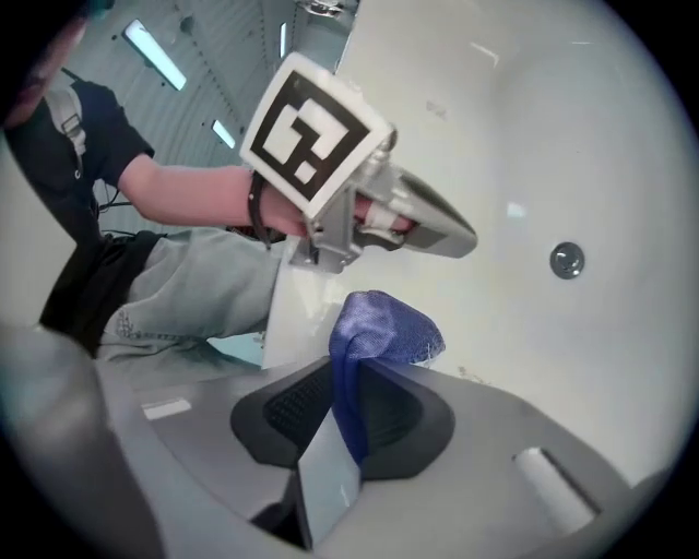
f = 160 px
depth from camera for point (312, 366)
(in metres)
0.090 metres
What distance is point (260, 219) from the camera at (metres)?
0.144 metres
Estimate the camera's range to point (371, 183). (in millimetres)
93 millimetres
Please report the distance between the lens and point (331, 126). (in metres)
0.066 metres
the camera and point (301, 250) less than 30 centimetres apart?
yes
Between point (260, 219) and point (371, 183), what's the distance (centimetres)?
11.1 centimetres
